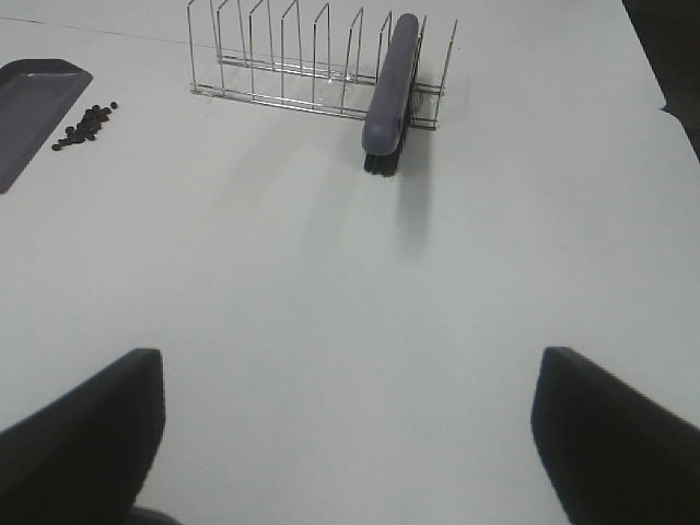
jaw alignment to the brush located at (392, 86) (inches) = 1.8 right / 1.1 up
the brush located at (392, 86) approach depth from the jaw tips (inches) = 16.1
